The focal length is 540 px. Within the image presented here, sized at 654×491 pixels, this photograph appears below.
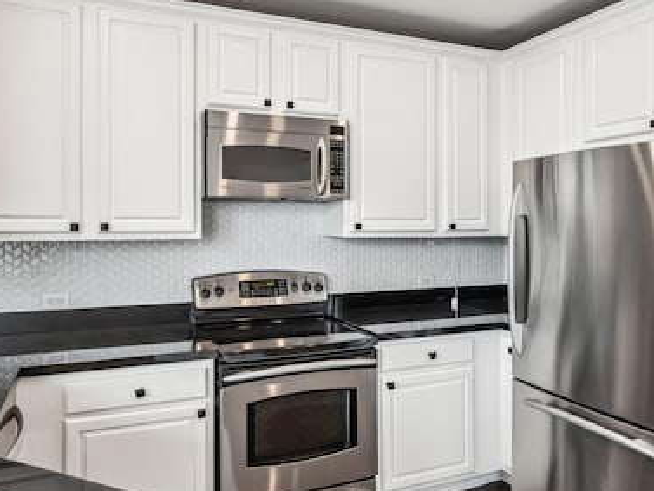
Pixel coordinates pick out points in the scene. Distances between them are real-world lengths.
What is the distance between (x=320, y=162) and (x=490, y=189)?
1095 mm

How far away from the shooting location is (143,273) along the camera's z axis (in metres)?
2.63

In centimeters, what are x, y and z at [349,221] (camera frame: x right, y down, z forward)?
(11, -13, 281)

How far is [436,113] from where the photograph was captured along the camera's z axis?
2.98m

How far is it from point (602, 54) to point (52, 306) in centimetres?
279

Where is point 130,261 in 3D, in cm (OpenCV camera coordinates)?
(-96, 7, 260)

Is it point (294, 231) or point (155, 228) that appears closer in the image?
point (155, 228)

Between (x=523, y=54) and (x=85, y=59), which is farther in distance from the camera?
(x=523, y=54)

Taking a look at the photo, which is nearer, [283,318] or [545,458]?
[545,458]

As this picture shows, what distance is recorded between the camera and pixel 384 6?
109 inches

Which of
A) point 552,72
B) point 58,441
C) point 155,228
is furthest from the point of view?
point 552,72

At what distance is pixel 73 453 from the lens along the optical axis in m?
2.01

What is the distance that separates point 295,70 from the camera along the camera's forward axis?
262cm

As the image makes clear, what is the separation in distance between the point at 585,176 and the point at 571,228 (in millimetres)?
208

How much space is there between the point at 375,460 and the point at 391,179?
4.49ft

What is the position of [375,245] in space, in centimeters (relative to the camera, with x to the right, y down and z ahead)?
(28, -1, 320)

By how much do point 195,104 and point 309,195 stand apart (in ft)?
2.26

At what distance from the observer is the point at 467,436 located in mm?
2825

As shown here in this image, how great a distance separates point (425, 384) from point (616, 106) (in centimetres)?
155

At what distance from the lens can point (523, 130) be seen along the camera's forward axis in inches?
120

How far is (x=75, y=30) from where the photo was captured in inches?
85.8

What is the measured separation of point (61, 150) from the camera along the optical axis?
2191 millimetres

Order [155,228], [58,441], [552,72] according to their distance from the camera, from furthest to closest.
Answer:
[552,72]
[155,228]
[58,441]
